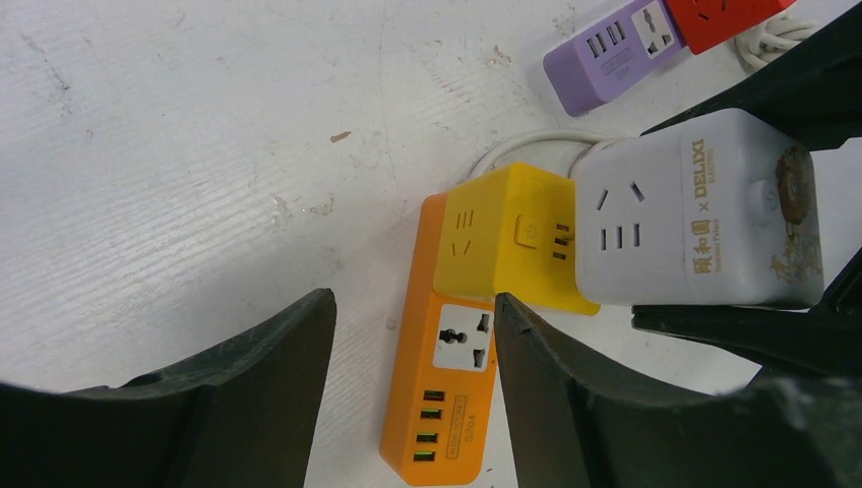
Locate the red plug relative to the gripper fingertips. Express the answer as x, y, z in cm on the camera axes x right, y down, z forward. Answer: 20.1, -17.6, 15.2
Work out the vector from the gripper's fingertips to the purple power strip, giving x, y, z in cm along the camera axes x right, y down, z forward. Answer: 13.6, -15.3, 14.8
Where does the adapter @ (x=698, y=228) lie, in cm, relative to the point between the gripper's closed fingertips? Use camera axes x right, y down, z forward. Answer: 8.2, -2.3, -2.6
